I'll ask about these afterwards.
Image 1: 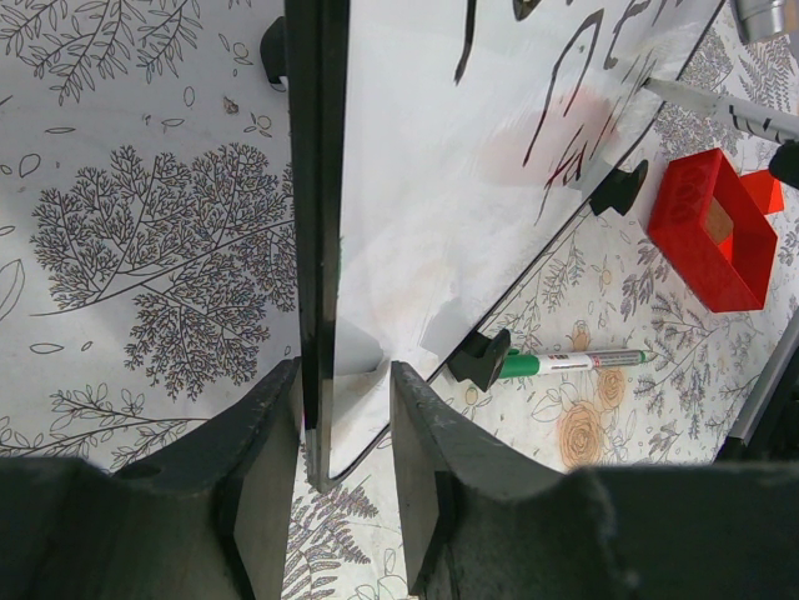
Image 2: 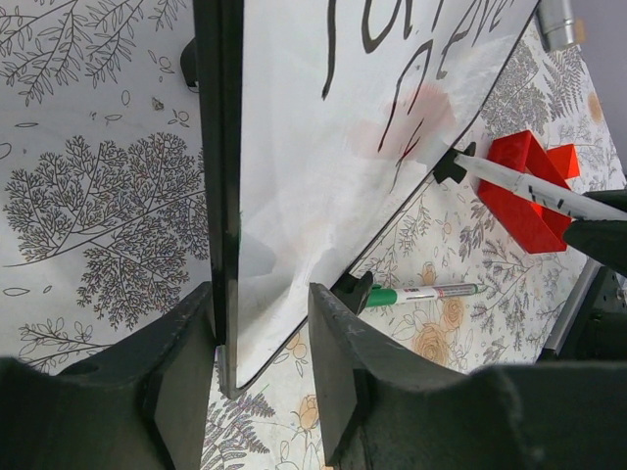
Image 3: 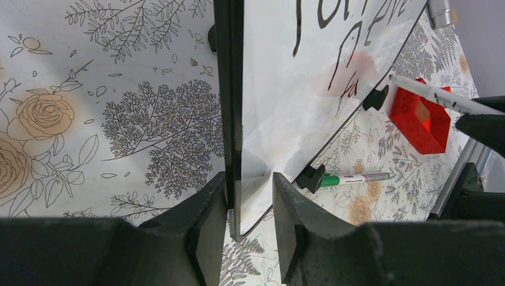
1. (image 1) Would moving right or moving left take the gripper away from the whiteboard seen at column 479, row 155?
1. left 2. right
1.
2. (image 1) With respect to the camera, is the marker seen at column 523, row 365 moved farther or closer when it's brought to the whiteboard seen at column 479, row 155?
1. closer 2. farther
1.
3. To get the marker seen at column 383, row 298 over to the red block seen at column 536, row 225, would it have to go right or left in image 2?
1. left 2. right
2.
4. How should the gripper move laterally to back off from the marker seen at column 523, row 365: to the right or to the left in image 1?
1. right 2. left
2.
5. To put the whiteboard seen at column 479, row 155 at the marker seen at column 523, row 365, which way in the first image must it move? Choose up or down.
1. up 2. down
2.
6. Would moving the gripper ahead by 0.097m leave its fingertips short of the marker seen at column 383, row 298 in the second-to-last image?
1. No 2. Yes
1.
